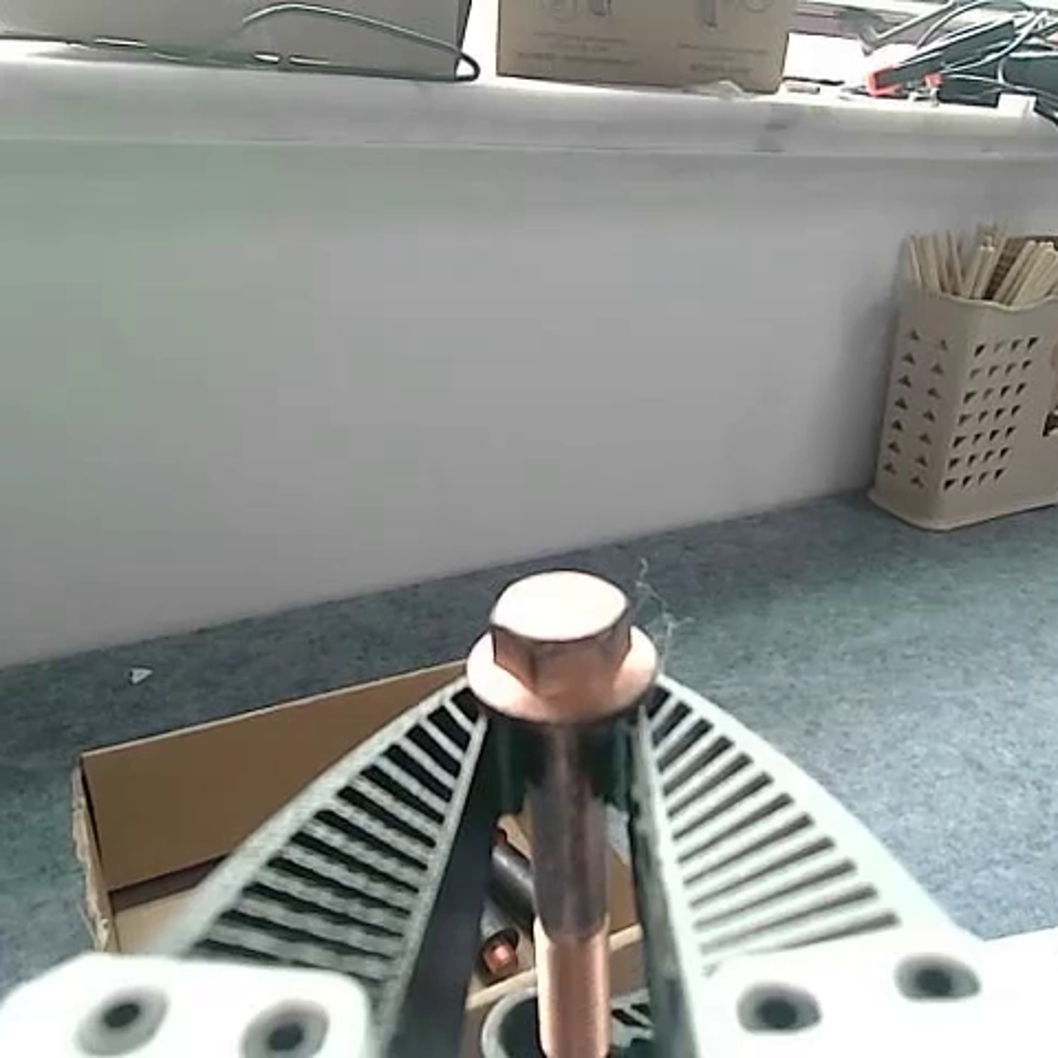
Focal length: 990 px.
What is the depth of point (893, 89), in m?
0.647
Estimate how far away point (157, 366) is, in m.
0.457
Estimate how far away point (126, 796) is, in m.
0.350
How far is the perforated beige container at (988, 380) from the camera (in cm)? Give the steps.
True size ≈ 14.8 cm
Opposite edges: (972, 521), (1006, 310)
Size in pixels = √((1006 - 972)² + (521 - 310)²) = 214 px
Distance = focal length × true size / size in pixels = 990 × 14.8 / 214 = 68.5 cm
